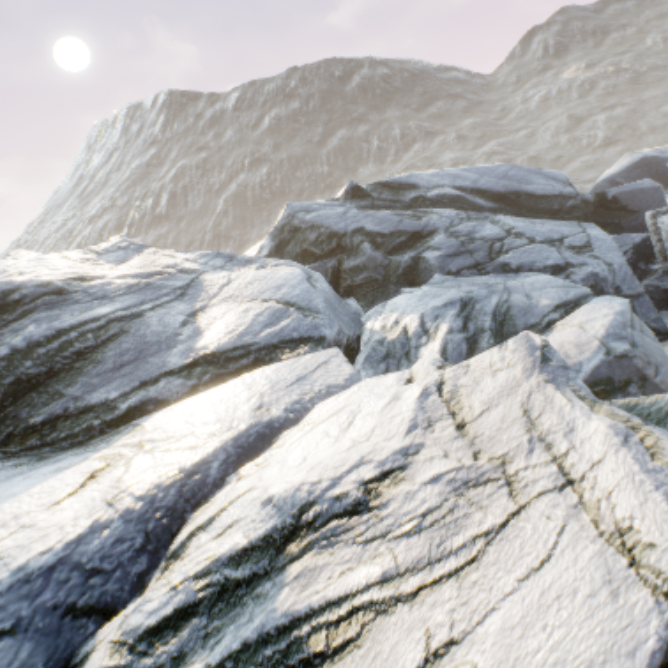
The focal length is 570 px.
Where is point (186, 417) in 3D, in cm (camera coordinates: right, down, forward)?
(-197, 106, 795)

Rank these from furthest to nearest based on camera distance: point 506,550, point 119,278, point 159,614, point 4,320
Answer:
point 119,278 → point 4,320 → point 159,614 → point 506,550

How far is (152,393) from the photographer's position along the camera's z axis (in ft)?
31.3

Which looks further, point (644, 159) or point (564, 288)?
point (644, 159)

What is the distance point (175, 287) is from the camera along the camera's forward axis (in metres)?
13.4

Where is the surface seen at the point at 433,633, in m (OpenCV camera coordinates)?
(0.53, 1.52, 3.18)

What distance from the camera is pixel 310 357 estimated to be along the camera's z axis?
358 inches

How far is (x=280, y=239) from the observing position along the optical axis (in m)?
20.6

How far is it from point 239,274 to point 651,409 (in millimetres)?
10319

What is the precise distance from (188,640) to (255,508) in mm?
977

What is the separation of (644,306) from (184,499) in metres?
14.1

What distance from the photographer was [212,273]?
14.0 m

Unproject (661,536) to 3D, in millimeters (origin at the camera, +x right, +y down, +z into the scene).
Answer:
(1574, 945, 2812)

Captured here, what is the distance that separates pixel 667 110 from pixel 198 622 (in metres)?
76.2

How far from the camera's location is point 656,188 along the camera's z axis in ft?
67.7

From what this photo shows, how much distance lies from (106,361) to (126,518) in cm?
549

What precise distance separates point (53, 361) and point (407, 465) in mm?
8297

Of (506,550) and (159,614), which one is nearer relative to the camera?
(506,550)

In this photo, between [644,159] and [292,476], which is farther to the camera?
[644,159]

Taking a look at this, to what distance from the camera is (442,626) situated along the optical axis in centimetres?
319

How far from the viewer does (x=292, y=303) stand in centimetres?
1171

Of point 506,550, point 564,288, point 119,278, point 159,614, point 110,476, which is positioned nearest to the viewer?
point 506,550

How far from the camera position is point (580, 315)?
440 inches
